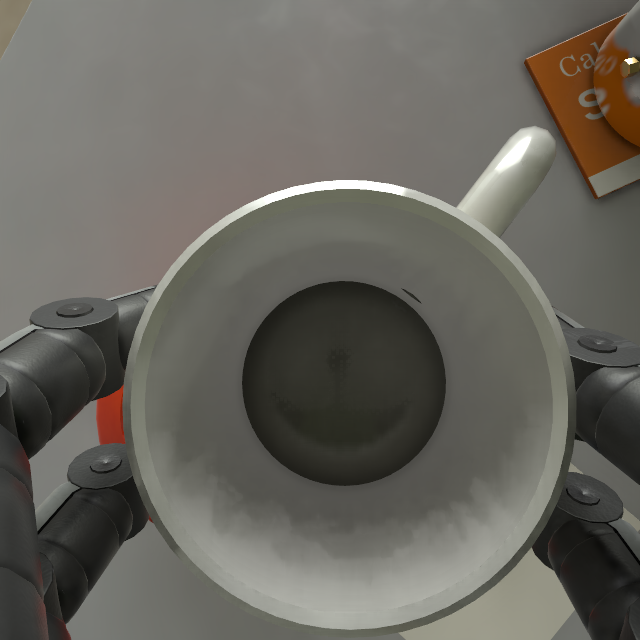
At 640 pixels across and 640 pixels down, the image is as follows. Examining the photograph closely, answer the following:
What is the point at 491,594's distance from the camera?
0.34 m

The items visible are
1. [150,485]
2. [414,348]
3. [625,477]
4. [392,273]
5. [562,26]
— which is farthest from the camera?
[562,26]

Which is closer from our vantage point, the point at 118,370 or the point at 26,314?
the point at 118,370

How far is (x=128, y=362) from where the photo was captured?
0.320ft

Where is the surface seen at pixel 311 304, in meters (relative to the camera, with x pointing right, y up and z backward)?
(-0.003, 0.005, -0.184)

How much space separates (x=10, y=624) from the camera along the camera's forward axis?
0.05 metres

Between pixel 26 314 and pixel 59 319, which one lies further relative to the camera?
pixel 26 314

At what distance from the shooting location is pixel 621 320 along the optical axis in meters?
0.35

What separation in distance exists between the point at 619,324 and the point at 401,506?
0.889 ft

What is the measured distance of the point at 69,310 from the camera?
0.347 feet

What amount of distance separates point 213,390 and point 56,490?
0.145 feet

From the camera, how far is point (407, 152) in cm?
36.4

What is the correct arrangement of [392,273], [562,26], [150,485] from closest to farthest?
[150,485]
[392,273]
[562,26]

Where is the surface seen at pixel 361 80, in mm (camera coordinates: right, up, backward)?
(28, 163, -369)

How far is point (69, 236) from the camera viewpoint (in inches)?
14.41

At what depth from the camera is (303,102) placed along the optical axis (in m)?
0.37

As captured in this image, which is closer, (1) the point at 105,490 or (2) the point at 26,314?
(1) the point at 105,490

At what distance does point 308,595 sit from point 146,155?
336 mm

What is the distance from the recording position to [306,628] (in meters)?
0.09

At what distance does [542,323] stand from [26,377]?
0.09 meters

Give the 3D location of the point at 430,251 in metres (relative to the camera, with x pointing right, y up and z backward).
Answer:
(0.024, 0.015, -0.116)

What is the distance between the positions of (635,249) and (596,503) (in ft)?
0.96

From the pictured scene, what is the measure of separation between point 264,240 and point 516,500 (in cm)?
6.9
